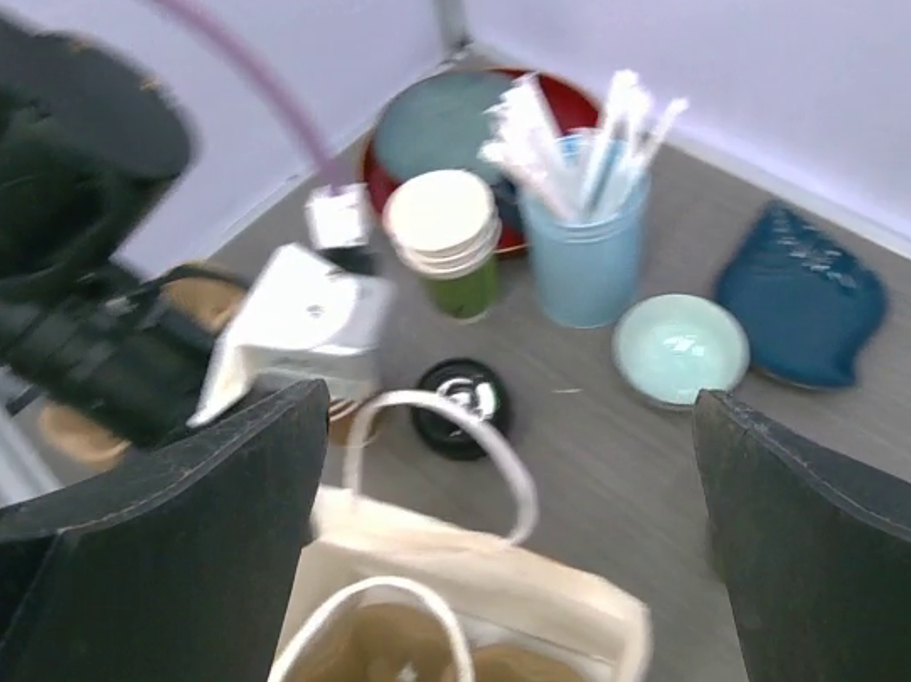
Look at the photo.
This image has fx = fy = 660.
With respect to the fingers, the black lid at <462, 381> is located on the left.
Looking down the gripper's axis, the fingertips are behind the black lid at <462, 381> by 254 millimeters.
